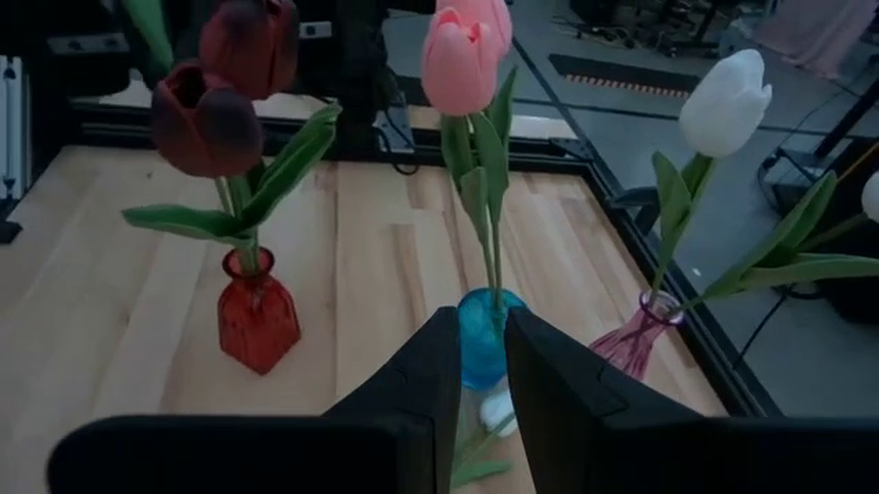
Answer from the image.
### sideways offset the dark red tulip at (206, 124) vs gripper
For the dark red tulip at (206, 124): 8.3 centimetres left.

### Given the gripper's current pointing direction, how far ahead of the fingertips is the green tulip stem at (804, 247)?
About 12.5 centimetres along the axis.

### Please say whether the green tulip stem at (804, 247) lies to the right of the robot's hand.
Yes.

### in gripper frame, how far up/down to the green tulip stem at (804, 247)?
The up/down offset of the green tulip stem at (804, 247) from the tool axis, in the gripper frame, is 2.6 centimetres down.

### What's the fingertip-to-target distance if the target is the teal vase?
Roughly 26.6 centimetres.

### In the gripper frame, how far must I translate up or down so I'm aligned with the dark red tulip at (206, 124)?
About 4.4 centimetres up.

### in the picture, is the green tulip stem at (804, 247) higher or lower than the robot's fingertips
In the picture, the green tulip stem at (804, 247) appears higher than the robot's fingertips.

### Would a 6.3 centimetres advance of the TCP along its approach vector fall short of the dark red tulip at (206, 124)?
No.

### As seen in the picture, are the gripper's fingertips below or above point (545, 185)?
In the picture, the gripper's fingertips are below point (545, 185).

